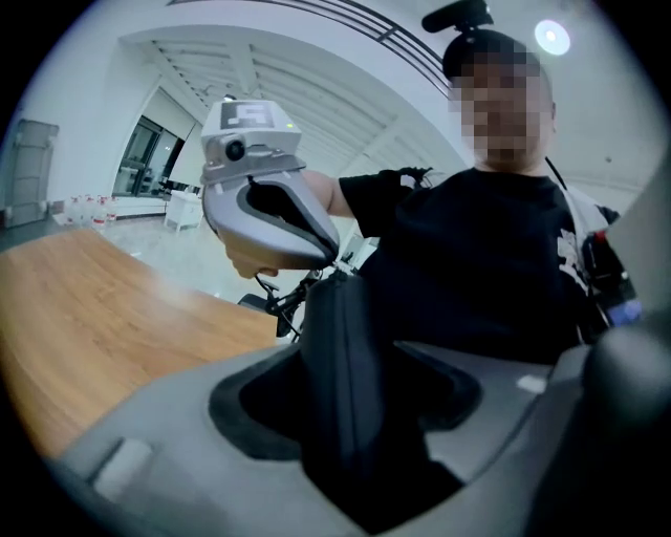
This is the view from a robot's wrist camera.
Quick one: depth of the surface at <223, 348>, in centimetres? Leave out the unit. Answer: 32.6
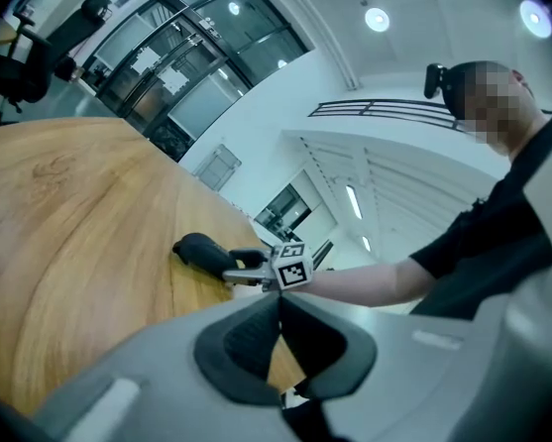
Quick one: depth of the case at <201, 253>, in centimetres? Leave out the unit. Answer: 26.5
